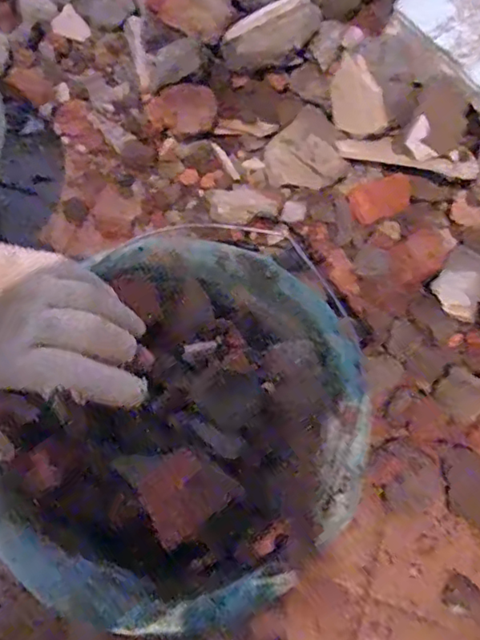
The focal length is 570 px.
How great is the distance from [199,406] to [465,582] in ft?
0.978

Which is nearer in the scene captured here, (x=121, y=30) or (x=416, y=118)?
(x=416, y=118)

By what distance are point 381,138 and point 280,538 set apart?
0.408 meters

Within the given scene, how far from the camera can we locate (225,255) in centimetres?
43.7

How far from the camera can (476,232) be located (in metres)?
0.589

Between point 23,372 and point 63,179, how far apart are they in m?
0.401

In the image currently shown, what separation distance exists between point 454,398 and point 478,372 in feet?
0.133

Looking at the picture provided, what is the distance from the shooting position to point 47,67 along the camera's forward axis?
27.06 inches

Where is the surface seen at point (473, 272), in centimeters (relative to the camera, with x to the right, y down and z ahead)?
(22.0, -4.4, 53.8)

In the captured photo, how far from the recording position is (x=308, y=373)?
410mm

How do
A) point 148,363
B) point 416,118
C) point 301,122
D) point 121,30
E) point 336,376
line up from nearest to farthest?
point 148,363 < point 336,376 < point 416,118 < point 301,122 < point 121,30

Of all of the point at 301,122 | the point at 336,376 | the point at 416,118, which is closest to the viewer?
the point at 336,376

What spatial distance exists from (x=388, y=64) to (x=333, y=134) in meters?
0.107

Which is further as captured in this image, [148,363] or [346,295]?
[346,295]

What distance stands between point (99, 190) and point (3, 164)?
11.2 centimetres

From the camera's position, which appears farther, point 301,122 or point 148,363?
point 301,122

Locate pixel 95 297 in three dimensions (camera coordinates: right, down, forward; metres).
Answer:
(-0.088, -0.014, 0.347)

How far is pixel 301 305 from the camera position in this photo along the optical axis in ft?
1.402

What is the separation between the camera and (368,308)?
22.66 inches

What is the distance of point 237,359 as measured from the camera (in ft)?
1.360

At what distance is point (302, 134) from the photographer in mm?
625

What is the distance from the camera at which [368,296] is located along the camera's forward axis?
576 mm

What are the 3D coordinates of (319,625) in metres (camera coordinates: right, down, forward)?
(0.068, 0.263, 0.484)
